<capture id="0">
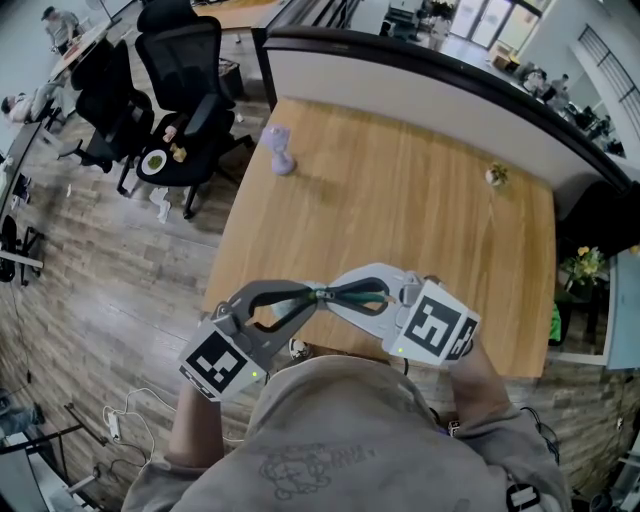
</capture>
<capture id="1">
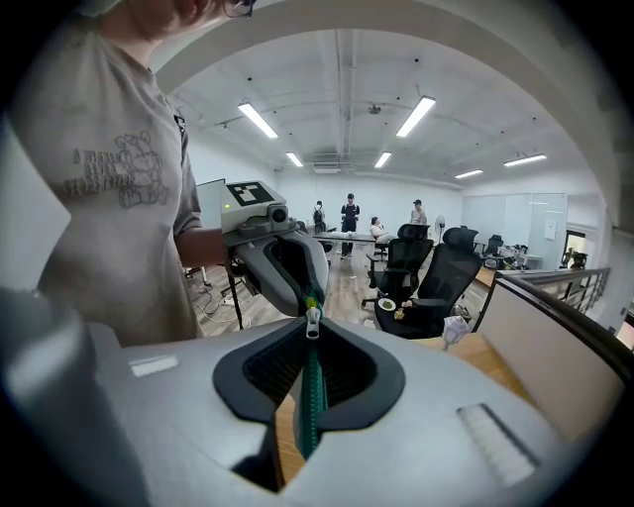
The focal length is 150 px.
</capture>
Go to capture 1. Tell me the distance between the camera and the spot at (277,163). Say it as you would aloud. eighteen feet
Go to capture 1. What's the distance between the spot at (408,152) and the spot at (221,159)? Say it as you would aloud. nineteen feet
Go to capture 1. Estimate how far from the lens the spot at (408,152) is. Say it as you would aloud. fourteen feet
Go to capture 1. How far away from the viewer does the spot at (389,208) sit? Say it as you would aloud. seventeen feet
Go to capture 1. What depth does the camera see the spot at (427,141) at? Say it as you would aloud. ten feet
